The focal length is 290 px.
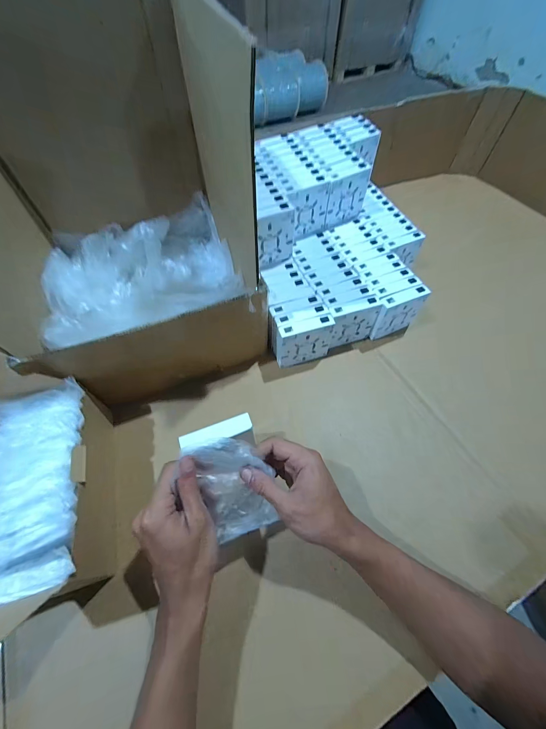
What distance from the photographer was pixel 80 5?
1.080 feet

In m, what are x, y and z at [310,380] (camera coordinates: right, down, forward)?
(0.061, 0.026, 0.479)

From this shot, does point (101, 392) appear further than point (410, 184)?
No

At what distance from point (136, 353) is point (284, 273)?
265mm

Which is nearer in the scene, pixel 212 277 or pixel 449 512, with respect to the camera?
pixel 449 512

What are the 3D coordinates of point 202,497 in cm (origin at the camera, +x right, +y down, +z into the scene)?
(-7.2, 13.5, 29.8)

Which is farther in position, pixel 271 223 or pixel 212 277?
pixel 212 277

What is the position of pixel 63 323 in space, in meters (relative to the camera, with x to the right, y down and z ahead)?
(-0.274, -0.054, 0.383)

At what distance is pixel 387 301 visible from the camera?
46.3 centimetres

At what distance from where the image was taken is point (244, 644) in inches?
12.19

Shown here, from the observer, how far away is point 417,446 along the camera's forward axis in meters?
0.43

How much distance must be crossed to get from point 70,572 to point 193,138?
23.20 inches

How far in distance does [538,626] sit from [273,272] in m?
1.25

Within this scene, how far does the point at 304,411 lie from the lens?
1.494ft

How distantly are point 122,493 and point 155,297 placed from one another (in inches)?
11.25

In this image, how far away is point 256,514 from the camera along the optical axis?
1.029 feet

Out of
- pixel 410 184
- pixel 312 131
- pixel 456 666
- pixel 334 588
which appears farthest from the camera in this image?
pixel 410 184

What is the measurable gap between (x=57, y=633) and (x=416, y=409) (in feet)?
1.72

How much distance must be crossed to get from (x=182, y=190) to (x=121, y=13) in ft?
0.67

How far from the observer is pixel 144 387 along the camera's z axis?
0.43 metres

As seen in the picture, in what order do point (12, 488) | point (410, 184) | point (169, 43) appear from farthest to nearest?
point (410, 184)
point (169, 43)
point (12, 488)

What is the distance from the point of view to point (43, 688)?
291mm

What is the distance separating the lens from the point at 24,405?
1.121 ft
